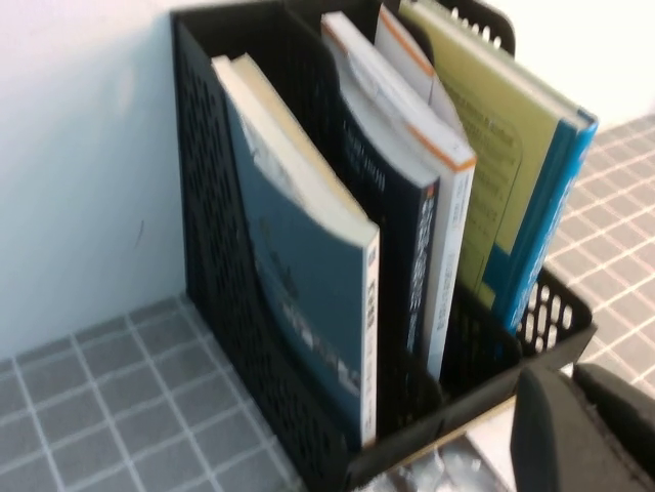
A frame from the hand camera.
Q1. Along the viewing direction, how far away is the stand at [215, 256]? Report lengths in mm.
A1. 512 millimeters.

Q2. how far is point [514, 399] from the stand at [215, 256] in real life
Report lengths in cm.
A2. 26.8 centimeters.

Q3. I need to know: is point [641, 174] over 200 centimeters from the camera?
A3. No.

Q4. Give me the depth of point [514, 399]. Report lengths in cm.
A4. 49.6 centimeters.

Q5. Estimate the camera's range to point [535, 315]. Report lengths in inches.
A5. 22.0 inches.

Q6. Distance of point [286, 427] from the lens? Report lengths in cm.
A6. 48.2 centimeters.

